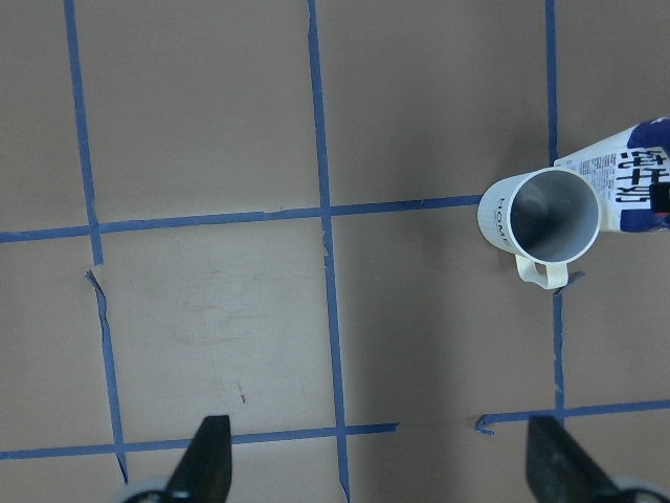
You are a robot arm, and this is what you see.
what's the forward distance to the cup from the fingertips along the approach axis
I need it in cm. Just the number.
35.2
My camera shows the cup; should I move up or down in this frame to point straight at it?
up
How far is the cup displaced sideways from the gripper fingers in cm? Just the number. Count right as positive.
19.4
